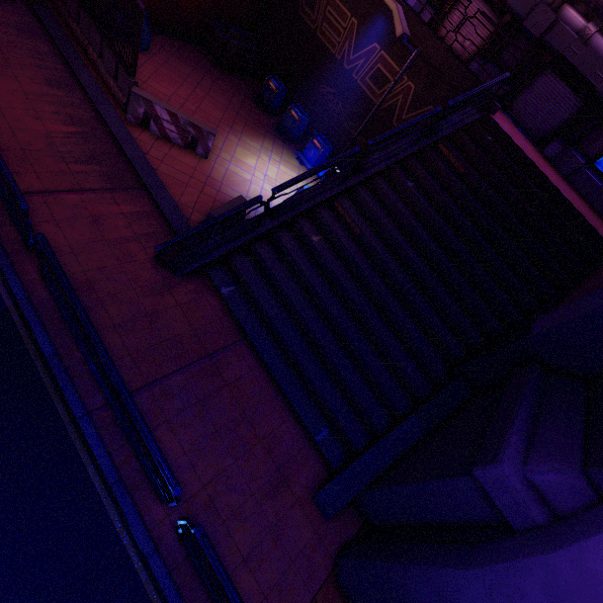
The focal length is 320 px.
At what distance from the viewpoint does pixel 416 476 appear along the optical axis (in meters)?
5.98

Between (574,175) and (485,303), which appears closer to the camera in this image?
(485,303)

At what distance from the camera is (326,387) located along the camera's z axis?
7.78 meters

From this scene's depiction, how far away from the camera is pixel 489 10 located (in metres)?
13.5

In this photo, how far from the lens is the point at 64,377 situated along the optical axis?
5.62 m

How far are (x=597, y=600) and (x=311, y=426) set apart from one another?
16.5ft

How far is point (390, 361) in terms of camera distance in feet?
26.8

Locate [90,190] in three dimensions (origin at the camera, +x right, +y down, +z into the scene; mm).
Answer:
(-5162, -2722, 7833)

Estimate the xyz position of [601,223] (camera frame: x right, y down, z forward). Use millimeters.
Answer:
(11129, -2875, 11599)

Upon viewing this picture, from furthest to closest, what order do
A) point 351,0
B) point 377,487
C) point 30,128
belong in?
point 351,0
point 30,128
point 377,487

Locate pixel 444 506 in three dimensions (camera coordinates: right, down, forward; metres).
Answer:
(2.51, 3.60, 5.50)

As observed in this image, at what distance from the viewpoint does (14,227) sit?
6.47m

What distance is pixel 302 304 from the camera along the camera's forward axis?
8.30m

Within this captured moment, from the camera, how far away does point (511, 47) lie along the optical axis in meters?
13.3

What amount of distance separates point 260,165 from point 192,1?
8.06 meters

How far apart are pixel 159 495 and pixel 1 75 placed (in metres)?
10.9

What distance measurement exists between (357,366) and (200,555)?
4995 mm

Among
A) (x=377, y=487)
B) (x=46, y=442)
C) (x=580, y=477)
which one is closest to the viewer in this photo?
(x=580, y=477)

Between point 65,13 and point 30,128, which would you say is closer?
point 30,128

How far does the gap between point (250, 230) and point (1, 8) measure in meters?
10.1

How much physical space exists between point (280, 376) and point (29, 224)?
226 inches

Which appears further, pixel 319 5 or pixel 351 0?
pixel 319 5

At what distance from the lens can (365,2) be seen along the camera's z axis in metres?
12.1
